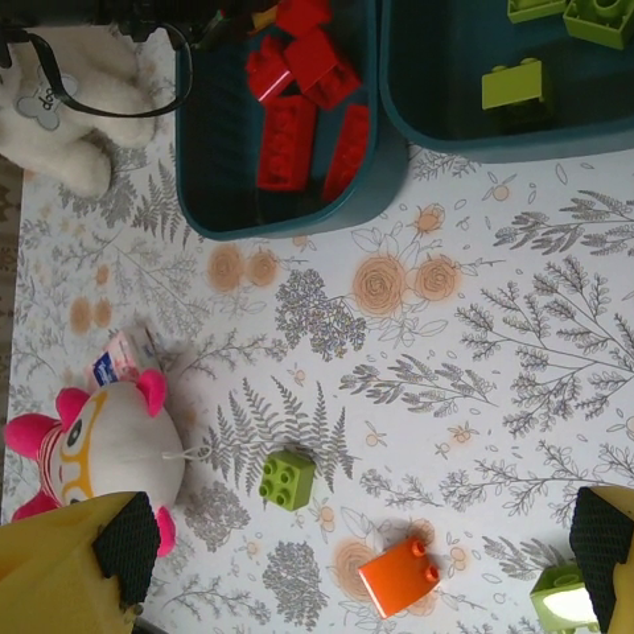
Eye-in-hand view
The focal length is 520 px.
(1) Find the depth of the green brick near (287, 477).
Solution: 36.0 centimetres
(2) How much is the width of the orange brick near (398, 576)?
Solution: 4.4 centimetres
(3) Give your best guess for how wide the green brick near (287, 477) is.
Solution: 3.7 centimetres
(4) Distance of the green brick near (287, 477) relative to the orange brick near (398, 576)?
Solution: 10.1 centimetres
